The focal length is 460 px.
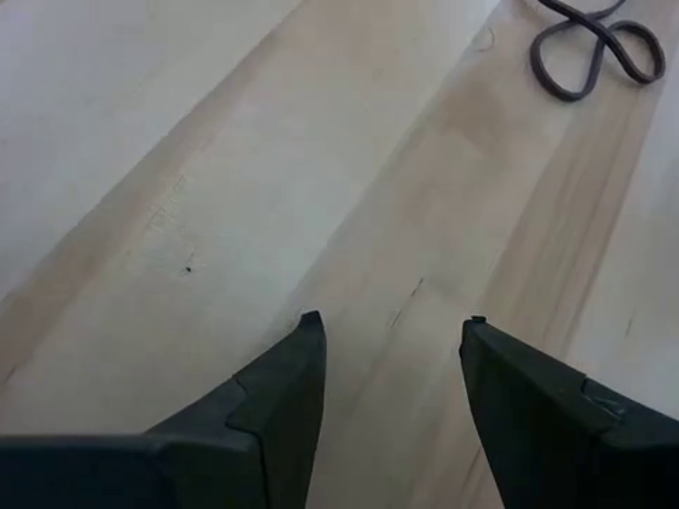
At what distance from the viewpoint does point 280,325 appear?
10.9 cm

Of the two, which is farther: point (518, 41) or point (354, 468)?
point (518, 41)

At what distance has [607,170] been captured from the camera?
6.16 inches

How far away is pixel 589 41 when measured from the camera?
0.549 feet

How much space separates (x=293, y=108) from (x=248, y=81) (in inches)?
0.52

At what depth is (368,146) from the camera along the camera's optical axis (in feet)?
0.415

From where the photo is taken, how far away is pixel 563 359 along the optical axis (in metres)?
0.134

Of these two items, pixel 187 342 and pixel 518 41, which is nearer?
pixel 187 342

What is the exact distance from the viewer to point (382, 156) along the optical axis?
0.127 m

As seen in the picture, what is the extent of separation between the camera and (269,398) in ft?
0.223

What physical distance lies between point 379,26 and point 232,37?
0.045 m

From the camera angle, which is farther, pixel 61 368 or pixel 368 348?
pixel 368 348

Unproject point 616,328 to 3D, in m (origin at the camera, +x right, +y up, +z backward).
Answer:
(0.089, -0.024, -0.144)

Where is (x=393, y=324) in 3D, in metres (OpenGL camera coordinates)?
(0.014, -0.018, -0.118)

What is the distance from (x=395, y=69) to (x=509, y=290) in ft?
0.240

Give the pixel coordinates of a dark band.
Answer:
[597, 50]

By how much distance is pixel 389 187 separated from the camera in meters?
0.126

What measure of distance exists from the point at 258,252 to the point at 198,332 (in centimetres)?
2.3
